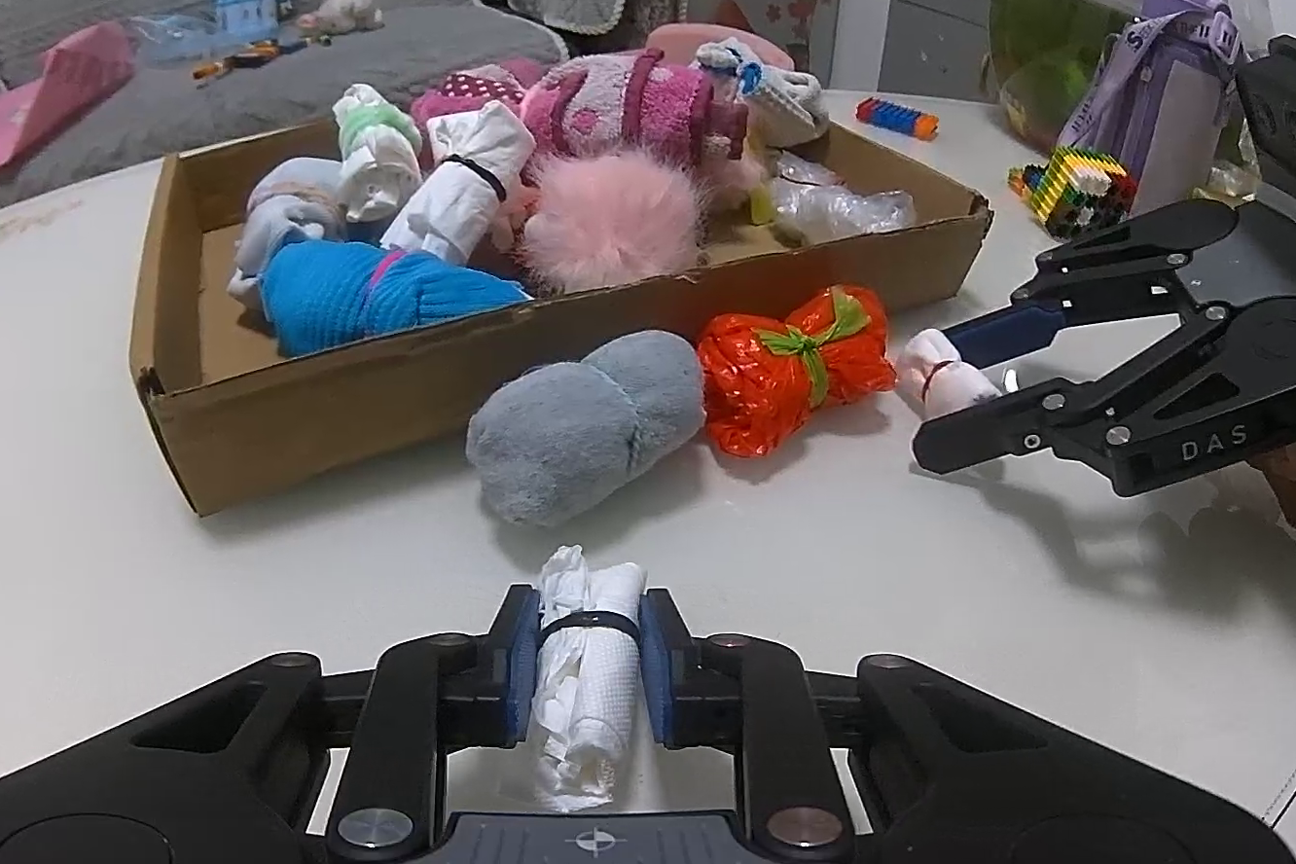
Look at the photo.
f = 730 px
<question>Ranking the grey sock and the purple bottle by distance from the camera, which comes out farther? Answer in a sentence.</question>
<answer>The more distant is the purple bottle.</answer>
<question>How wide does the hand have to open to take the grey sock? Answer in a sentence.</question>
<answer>I'd put it at 0.034m.</answer>
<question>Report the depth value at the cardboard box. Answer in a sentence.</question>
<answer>Its depth is about 0.173m.</answer>
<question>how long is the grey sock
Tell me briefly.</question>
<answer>Looks like 0.063m.</answer>
